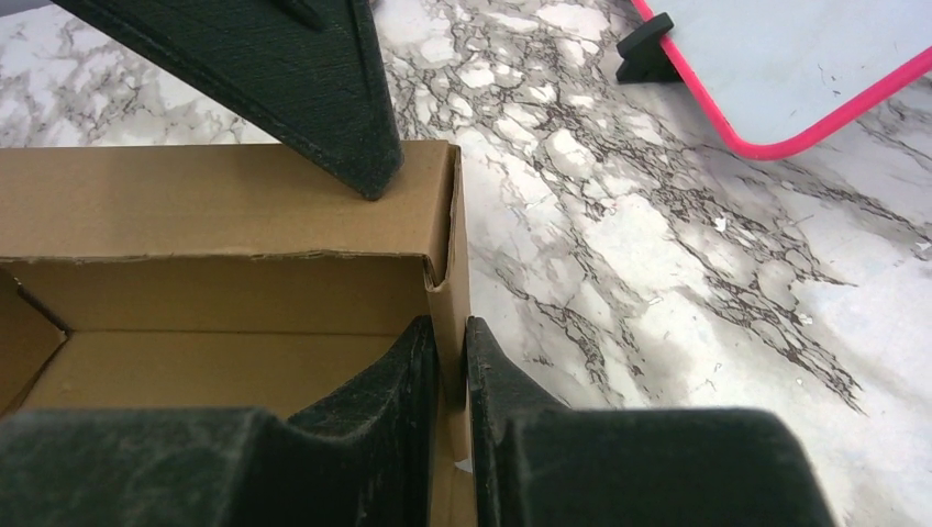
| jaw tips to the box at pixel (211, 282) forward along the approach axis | 2.5 cm |
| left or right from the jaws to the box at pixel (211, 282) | left |
